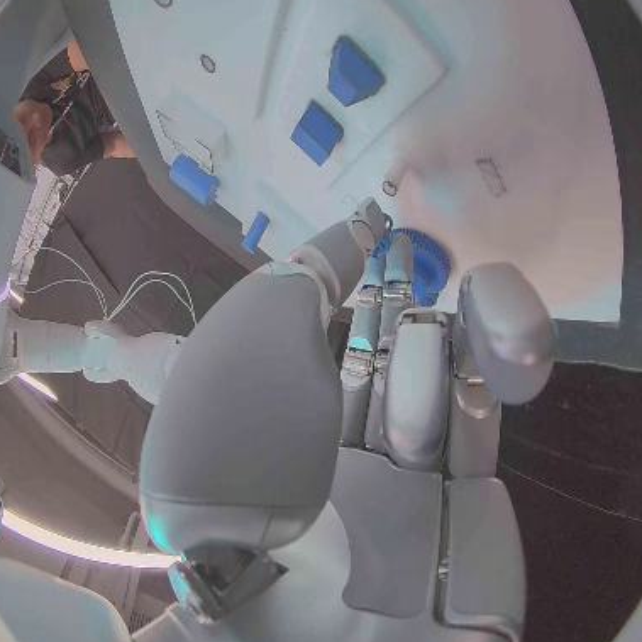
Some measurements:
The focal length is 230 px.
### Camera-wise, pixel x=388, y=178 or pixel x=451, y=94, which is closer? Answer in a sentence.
In this photo, of pixel x=388, y=178 and pixel x=451, y=94, the one closer to the camera is pixel x=451, y=94.

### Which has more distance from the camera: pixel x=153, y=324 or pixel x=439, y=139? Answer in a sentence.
Comparing pixel x=153, y=324 and pixel x=439, y=139, the more distant object is pixel x=153, y=324.

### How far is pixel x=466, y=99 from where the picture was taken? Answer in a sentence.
The z-distance from the camera to pixel x=466, y=99 is 6.6 cm.

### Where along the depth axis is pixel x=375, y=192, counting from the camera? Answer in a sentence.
Pixel x=375, y=192 has a depth from the camera of 14.3 cm.

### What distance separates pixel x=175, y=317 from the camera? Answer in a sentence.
Pixel x=175, y=317 is at a depth of 122.6 cm.

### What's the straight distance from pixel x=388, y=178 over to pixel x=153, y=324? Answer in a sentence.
The 3D distance between pixel x=388, y=178 and pixel x=153, y=324 comes to 146.7 cm.

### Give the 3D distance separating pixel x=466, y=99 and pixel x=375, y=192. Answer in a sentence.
The distance from pixel x=466, y=99 to pixel x=375, y=192 is 8.1 cm.

